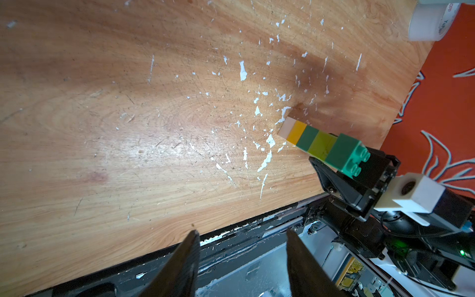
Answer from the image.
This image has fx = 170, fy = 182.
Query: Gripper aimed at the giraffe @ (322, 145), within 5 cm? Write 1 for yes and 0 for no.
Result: 0
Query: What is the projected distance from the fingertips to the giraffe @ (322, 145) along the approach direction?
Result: Looking down the gripper's axis, the fingertips are behind the giraffe @ (322, 145) by 4.9 in.
